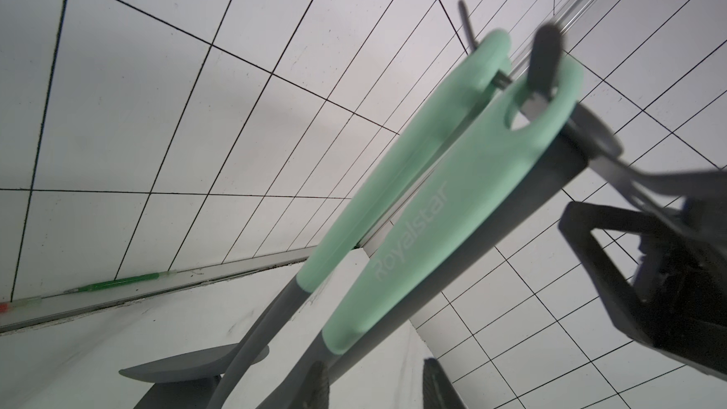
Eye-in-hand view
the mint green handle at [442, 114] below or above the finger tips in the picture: Above
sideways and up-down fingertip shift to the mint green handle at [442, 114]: Right 2 cm / up 7 cm
